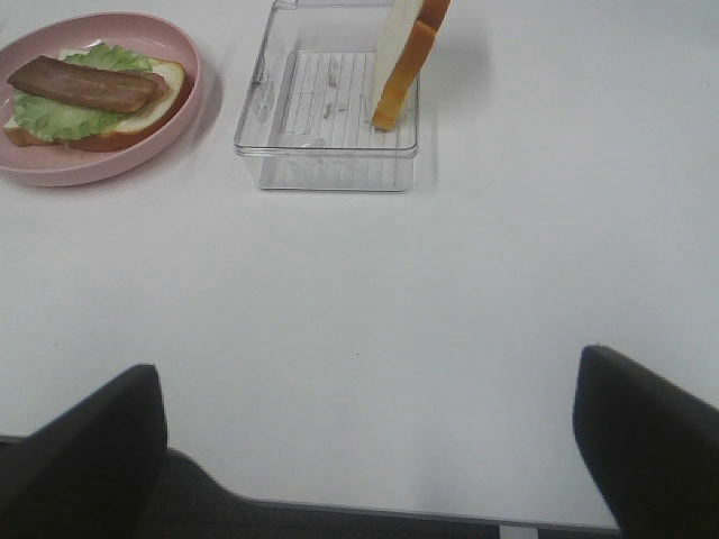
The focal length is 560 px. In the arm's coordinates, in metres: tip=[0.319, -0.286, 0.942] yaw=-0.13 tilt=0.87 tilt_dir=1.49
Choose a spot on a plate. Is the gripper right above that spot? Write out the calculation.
Plate: at (36, 165)
Where the gripper would land: (372, 494)
Gap right in the image ≈ -0.263 m
Gap up in the image ≈ 0.245 m
Image right, in the arm's axes = (cos(yaw), sin(yaw)) = (cos(-0.13), sin(-0.13)) = (0.992, -0.130)
Image up, in the arm's axes = (-sin(yaw), cos(yaw)) = (0.130, 0.992)
Move = gap right · image right + gap up · image up = -0.263 · (0.992, -0.130) + 0.245 · (0.130, 0.992) = (-0.229, 0.277) m
Goal = tip + move = (0.319, -0.286) + (-0.229, 0.277) = (0.090, -0.009) m
Length of the move = √((-0.229)² + 0.277²) = 0.359 m
Lined up (within 0.02 m)? 0.359 ≥ 0.02, so no
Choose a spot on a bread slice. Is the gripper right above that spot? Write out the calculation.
Bread slice: at (406, 42)
Where the gripper would land: (372, 494)
Gap right in the image ≈ 0.028 m
Gap up in the image ≈ 0.283 m
Image right, in the arm's axes = (cos(yaw), sin(yaw)) = (cos(-0.13), sin(-0.13)) = (0.992, -0.130)
Image up, in the arm's axes = (-sin(yaw), cos(yaw)) = (0.130, 0.992)
Move = gap right · image right + gap up · image up = 0.028 · (0.992, -0.130) + 0.283 · (0.130, 0.992) = (0.065, 0.277) m
Goal = tip + move = (0.319, -0.286) + (0.065, 0.277) = (0.384, -0.009) m
Length of the move = √(0.065² + 0.277²) = 0.285 m
Lined up (within 0.02 m)? 0.285 ≥ 0.02, so no
